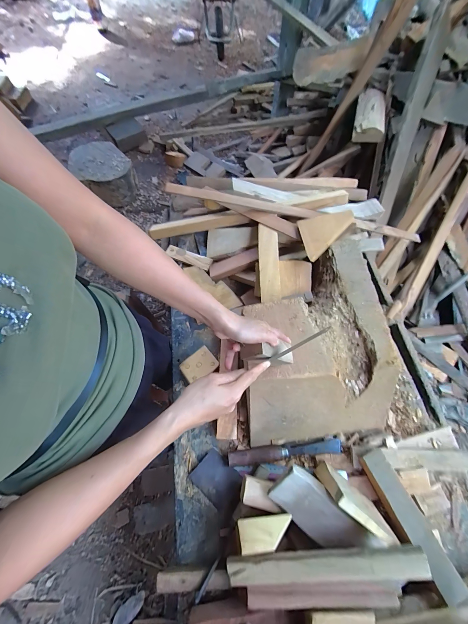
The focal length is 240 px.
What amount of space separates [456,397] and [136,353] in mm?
1477

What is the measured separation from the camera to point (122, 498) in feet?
3.43

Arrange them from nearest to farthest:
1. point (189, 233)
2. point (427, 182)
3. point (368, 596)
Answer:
point (368, 596), point (189, 233), point (427, 182)

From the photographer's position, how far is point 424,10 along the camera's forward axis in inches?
49.83

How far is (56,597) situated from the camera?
934 mm

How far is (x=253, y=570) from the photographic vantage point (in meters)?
0.42

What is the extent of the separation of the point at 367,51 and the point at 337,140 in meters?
0.38

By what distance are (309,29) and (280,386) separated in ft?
6.11

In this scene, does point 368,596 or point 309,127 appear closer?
point 368,596

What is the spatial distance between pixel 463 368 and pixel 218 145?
7.039 ft

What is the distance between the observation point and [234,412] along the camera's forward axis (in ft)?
1.92

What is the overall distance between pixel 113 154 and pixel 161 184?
0.32m

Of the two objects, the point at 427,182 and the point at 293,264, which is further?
the point at 427,182

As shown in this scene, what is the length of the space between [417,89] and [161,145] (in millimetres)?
1612

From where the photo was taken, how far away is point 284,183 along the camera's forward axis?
34.52 inches

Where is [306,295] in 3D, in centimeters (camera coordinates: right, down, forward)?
(18.3, -4.2, 61.4)

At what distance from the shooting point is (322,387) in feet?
1.69

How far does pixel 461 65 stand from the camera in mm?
1103

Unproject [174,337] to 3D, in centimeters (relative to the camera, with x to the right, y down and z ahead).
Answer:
(-16.9, 7.4, 69.3)

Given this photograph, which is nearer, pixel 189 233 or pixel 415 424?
pixel 415 424

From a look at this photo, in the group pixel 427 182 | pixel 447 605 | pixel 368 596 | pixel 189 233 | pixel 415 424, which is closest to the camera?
pixel 368 596

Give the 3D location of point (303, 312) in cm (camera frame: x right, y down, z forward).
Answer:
(15.9, 0.0, 55.2)

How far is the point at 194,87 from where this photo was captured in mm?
2154
